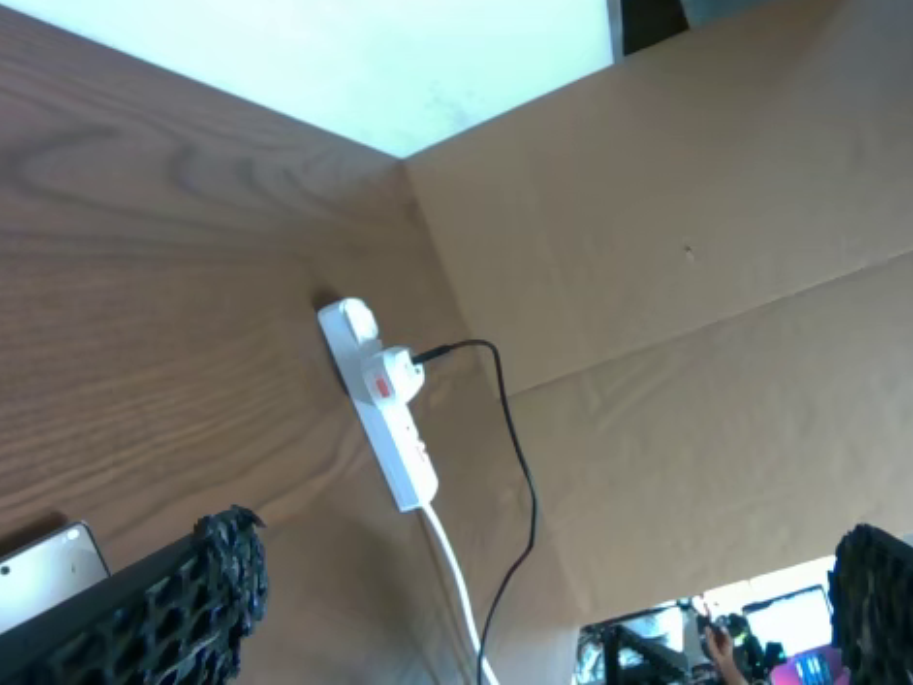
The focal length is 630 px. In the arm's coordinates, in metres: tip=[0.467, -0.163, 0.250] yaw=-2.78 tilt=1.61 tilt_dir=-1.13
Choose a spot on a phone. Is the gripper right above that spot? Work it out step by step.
Phone: at (10, 590)
Where the gripper would land: left of the picture
Error right in the picture ~ 0.021 m
Error up in the picture ~ 0.120 m
Picture right, in the arm's axes = (cos(yaw), sin(yaw)) = (cos(-2.78), sin(-2.78)) = (-0.935, -0.354)
Picture up, in the arm's axes = (-sin(yaw), cos(yaw)) = (0.354, -0.935)
Move = error right * picture right + error up * picture up = 0.021 * (-0.935, -0.354) + 0.120 * (0.354, -0.935) = (0.023, -0.120) m
New position = tip + move = (0.467, -0.163) + (0.023, -0.120) = (0.490, -0.283) m
Length of the move = sqrt(0.023**2 + (-0.120)**2) = 0.122 m
Lined up (within 0.02 m)? 0.122 >= 0.02, so no
